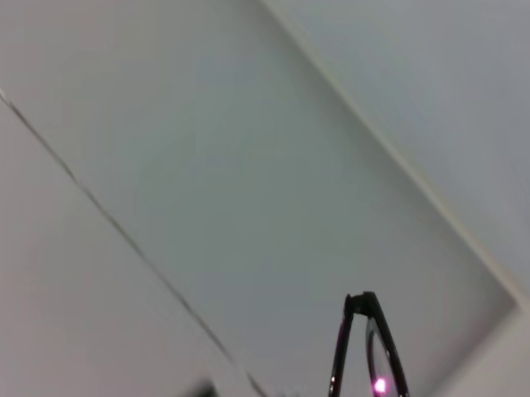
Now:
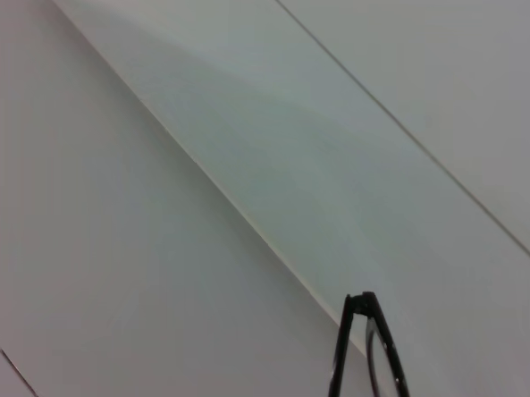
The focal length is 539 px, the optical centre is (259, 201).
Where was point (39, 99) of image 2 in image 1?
out of view
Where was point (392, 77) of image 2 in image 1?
out of view
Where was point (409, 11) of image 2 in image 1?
out of view
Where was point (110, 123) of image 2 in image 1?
out of view
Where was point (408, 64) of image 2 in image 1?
out of view
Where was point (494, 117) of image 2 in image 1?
out of view
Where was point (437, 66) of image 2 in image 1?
out of view
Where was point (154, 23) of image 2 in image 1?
out of view
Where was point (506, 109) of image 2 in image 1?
out of view
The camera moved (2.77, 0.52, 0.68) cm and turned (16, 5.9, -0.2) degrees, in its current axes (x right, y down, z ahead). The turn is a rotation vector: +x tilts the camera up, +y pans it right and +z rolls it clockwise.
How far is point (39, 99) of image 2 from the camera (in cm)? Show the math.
Match in image 1: out of view, so can't triangulate
Depth ≈ 61.9 cm
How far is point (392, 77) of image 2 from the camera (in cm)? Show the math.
Match in image 1: out of view, so can't triangulate
Depth ≈ 44.7 cm
